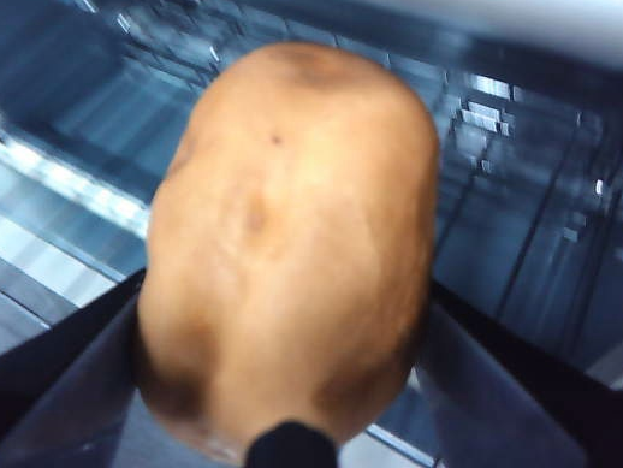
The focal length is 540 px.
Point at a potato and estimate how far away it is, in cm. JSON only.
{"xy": [284, 294], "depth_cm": 8.4}
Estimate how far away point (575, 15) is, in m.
0.11
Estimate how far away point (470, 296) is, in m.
0.22
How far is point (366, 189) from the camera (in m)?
0.09
